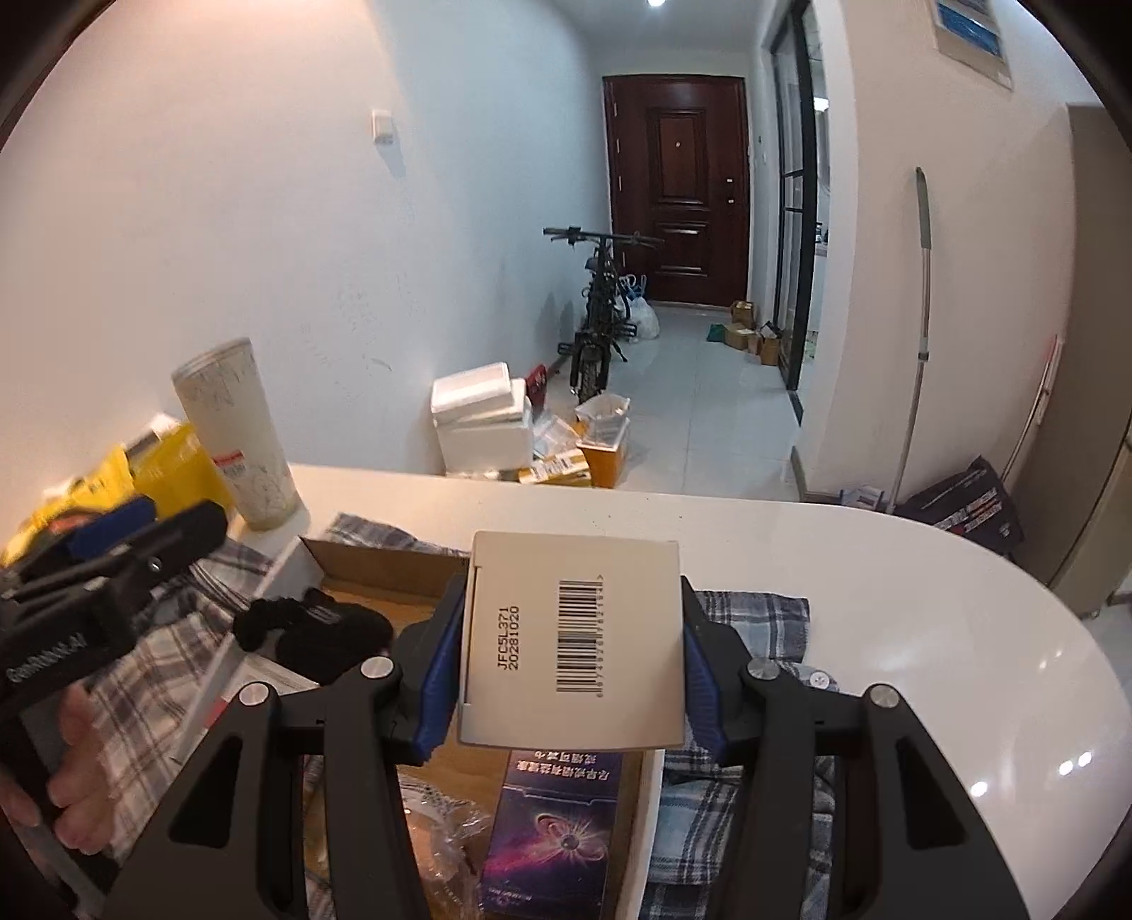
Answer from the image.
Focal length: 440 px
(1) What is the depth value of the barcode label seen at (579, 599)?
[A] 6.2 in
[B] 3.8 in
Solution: [B]
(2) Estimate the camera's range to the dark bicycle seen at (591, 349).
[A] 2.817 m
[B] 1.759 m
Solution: [B]
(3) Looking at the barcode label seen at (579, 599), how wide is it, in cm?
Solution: 1.0 cm.
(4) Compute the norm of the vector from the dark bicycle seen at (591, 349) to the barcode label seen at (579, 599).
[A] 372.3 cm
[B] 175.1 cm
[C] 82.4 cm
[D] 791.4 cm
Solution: [B]
